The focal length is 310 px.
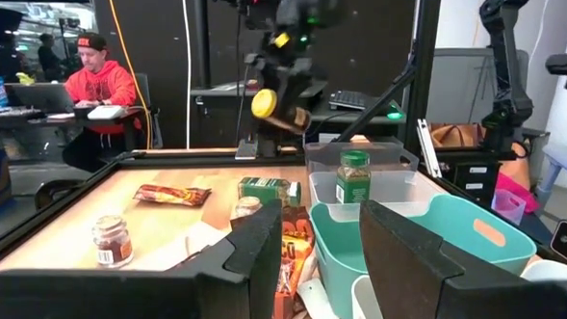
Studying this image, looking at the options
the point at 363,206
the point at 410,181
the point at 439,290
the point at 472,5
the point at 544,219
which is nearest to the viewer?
the point at 439,290

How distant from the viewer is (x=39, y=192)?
1.876 feet

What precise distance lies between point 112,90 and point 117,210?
95.14 inches

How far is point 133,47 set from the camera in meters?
3.037

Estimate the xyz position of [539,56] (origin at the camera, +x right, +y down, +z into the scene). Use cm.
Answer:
(219.5, -88.3, 264.3)

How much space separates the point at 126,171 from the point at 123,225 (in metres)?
0.395

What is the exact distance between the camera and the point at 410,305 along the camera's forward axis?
6.9cm

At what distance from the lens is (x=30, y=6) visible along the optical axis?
3078 millimetres

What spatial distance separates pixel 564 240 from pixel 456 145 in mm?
940

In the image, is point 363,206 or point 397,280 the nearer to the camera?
point 397,280

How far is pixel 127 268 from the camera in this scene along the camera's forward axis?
39.3cm

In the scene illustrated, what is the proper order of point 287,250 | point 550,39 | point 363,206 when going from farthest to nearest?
1. point 550,39
2. point 287,250
3. point 363,206

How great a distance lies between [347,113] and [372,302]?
96.0cm

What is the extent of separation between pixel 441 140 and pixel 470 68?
340 mm

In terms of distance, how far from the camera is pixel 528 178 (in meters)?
1.161

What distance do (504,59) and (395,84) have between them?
11.82 inches

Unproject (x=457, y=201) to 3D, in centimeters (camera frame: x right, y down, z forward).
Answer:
(22.3, 5.4, 39.6)

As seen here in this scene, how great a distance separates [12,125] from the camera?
2004mm

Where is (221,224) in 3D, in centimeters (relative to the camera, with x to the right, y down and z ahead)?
(-10.0, 10.4, 50.3)

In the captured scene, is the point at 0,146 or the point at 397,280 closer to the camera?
the point at 397,280

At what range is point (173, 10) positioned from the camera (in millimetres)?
2932

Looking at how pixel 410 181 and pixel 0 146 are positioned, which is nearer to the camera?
pixel 410 181

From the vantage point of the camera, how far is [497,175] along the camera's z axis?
0.817 m
